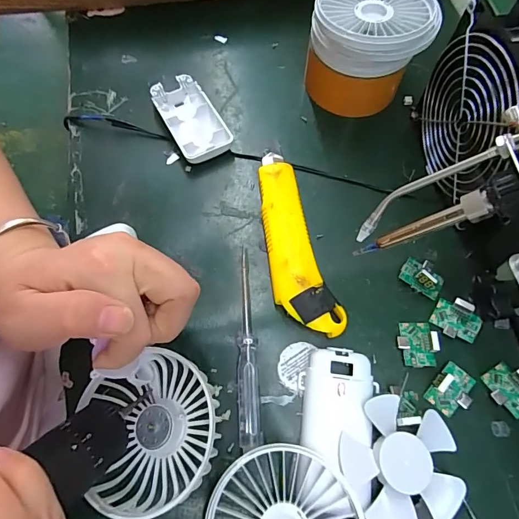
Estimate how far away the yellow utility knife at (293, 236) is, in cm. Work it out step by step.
Opposite edges: (267, 153), (334, 337)
Actual span across the view: about 15.1 cm
Apparent span = sqrt((334 - 267)^2 + (337 - 153)^2) = 196 px
Focal length: about 400 px
Distance = focal length * actual span / apparent span = 400 * 15.1 / 196 = 30.8 cm
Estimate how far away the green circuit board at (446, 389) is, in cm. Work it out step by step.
Opposite edges: (467, 372), (438, 411)
Actual span across the view: about 3.1 cm
Apparent span = sqrt((467 - 438)^2 + (411 - 372)^2) = 49 px
Distance = focal length * actual span / apparent span = 400 * 3.1 / 49 = 25.3 cm
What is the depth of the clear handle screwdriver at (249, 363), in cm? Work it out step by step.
Opposite edges: (241, 250), (252, 450)
Actual span across the view: about 13.9 cm
Apparent span = sqrt((252 - 241)^2 + (450 - 250)^2) = 200 px
Distance = focal length * actual span / apparent span = 400 * 13.9 / 200 = 27.8 cm
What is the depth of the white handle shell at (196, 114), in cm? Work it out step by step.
Opposite edges: (176, 76), (219, 155)
Actual span across the view: about 8.2 cm
Apparent span = sqrt((219 - 176)^2 + (155 - 76)^2) = 90 px
Distance = focal length * actual span / apparent span = 400 * 8.2 / 90 = 36.4 cm
